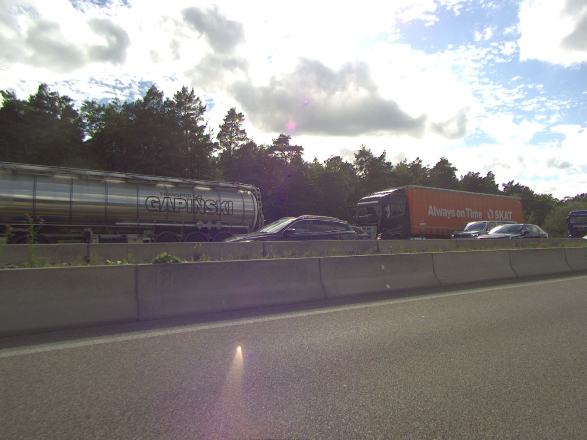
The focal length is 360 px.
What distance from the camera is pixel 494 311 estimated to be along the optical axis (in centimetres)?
636

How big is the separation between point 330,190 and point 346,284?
52.4 m

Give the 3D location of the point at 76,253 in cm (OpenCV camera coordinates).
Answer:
(-374, 55, 603)

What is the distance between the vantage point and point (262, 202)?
1849 centimetres

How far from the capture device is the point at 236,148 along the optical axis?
167ft

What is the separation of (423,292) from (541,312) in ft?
6.97

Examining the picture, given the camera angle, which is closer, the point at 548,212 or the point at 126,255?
the point at 126,255

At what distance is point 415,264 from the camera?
890 centimetres

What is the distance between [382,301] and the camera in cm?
692

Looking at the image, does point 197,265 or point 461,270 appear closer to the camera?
point 197,265

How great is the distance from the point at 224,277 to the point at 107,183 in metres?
11.0

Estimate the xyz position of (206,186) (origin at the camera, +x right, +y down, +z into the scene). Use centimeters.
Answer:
(-425, -156, 1732)

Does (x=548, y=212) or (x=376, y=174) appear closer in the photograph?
(x=376, y=174)

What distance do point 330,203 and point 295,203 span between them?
629 centimetres

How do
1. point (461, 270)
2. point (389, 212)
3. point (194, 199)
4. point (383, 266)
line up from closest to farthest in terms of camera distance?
point (383, 266) → point (461, 270) → point (194, 199) → point (389, 212)

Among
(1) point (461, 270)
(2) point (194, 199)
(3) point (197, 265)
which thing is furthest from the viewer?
(2) point (194, 199)

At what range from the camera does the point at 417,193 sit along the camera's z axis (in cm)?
2447

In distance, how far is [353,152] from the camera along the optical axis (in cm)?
7196

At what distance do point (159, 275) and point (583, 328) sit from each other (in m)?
6.43

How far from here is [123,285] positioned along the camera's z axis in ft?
17.4

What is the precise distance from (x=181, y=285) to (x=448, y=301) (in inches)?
195

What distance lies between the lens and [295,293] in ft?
22.3

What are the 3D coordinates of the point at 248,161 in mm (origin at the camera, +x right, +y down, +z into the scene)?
(-6711, -8227, 53086)
